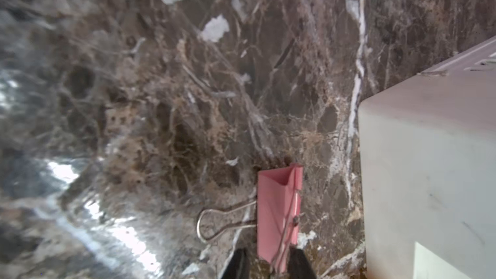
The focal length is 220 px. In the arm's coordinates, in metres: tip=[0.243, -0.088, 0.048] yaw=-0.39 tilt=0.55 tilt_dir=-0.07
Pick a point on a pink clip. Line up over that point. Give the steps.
Pink clip: at (277, 212)
Where the gripper would land: (237, 214)
Offset right in the picture ≈ 0.015 m
Offset up in the picture ≈ 0.006 m
Picture right, in the arm's axes = (cos(yaw), sin(yaw)) = (cos(-0.39), sin(-0.39)) = (0.925, -0.380)
Picture up, in the arm's axes = (-sin(yaw), cos(yaw)) = (0.380, 0.925)
Move = offset right × picture right + offset up × picture up = 0.015 × (0.925, -0.380) + 0.006 × (0.380, 0.925) = (0.016, 0.000) m
Goal = tip + move = (0.243, -0.088) + (0.016, 0.000) = (0.259, -0.088) m
Distance to move = √(0.016² + 0.000²) = 0.016 m
Lined up before the move (within 0.02 m)? 0.016 < 0.02, so yes
